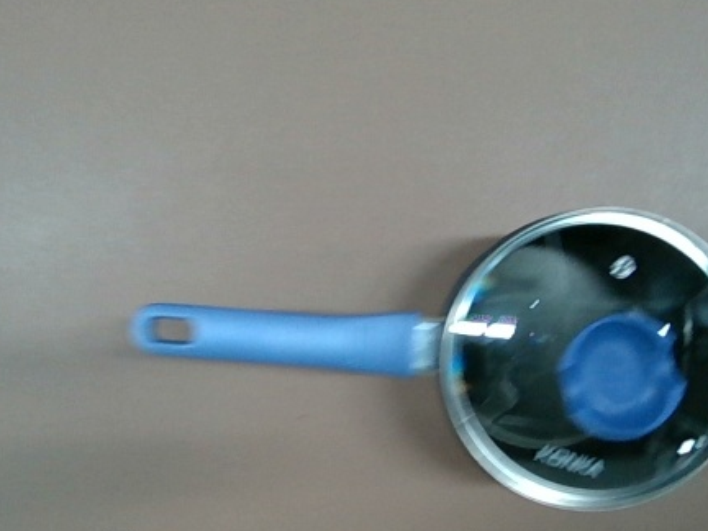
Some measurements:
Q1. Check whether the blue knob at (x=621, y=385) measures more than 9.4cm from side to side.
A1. No.

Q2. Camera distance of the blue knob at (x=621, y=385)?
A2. Roughly 32.3cm.

